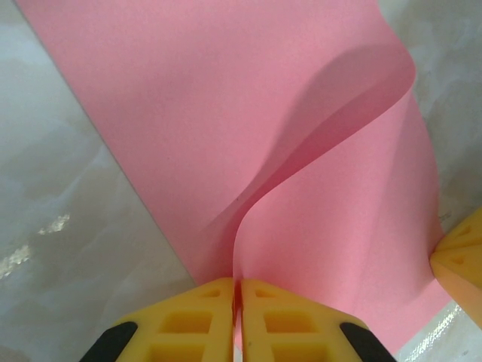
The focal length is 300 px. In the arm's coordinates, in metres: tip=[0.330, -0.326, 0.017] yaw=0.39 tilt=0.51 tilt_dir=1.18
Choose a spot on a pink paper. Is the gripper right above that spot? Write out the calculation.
Pink paper: at (261, 124)
Spot straight below the gripper: (236, 289)
Offset right in the image ≈ 0.007 m
Offset up in the image ≈ 0.052 m
Image right, in the arm's axes = (cos(yaw), sin(yaw)) = (cos(0.39), sin(0.39)) = (0.925, 0.380)
Image up, in the arm's axes = (-sin(yaw), cos(yaw)) = (-0.380, 0.925)
Move = offset right * image right + offset up * image up = 0.007 * (0.925, 0.380) + 0.052 * (-0.380, 0.925) = (-0.013, 0.051) m
Target = tip + move = (0.330, -0.326) + (-0.013, 0.051) = (0.317, -0.275) m
Length of the move = sqrt((-0.013)^2 + 0.051^2) = 0.053 m
Lined up (within 0.02 m)? 0.053 >= 0.02, so no
